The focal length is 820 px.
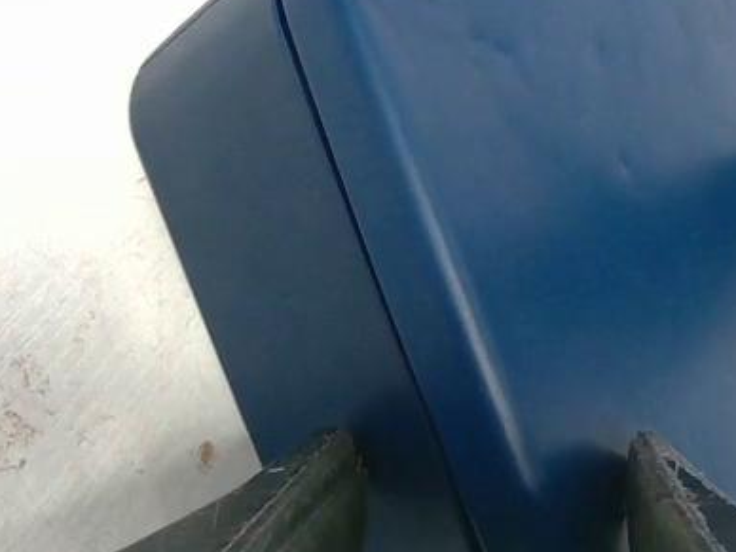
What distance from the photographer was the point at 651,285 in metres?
0.15

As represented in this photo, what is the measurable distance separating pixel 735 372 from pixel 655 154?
0.05 meters

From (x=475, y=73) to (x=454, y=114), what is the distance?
11mm

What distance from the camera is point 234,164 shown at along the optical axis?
147 millimetres

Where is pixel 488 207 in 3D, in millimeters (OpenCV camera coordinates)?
(19, -11, 128)

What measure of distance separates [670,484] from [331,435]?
0.06 metres

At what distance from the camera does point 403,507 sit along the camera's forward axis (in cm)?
13.5

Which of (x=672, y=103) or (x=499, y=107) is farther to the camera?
(x=672, y=103)

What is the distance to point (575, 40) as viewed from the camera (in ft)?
0.52

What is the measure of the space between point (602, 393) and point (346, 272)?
0.05 m

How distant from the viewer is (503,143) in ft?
0.44

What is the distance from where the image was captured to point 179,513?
15.9cm

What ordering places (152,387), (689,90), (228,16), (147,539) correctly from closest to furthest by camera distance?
(147,539)
(228,16)
(152,387)
(689,90)

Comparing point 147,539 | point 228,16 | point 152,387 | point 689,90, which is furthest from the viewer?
point 689,90

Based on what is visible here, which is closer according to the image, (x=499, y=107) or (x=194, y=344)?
(x=499, y=107)

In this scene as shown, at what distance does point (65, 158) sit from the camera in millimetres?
163

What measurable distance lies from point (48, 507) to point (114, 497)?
11 mm

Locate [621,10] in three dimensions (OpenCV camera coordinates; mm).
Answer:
(54, -56, 173)

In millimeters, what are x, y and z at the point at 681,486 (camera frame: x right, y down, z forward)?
(41, 28, 102)

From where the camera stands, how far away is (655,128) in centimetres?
17.1

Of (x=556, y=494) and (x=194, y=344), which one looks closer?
(x=556, y=494)

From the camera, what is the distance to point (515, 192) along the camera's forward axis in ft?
0.44

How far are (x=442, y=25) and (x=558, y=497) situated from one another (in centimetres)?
7.6
